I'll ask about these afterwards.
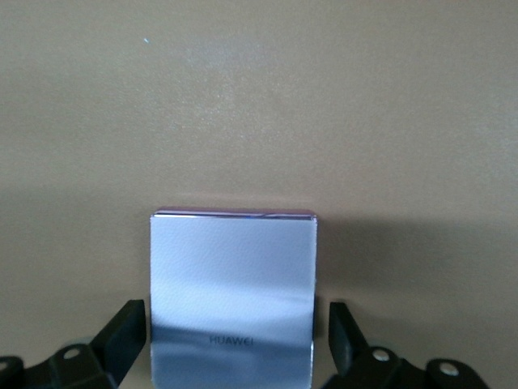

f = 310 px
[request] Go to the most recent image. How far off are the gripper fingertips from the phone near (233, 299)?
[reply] 2.7 centimeters
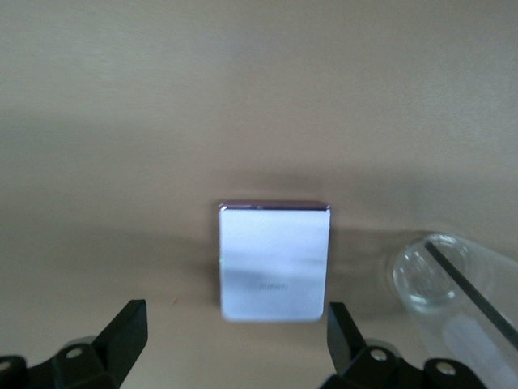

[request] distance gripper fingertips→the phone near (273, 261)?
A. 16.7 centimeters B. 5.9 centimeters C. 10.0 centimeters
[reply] B.
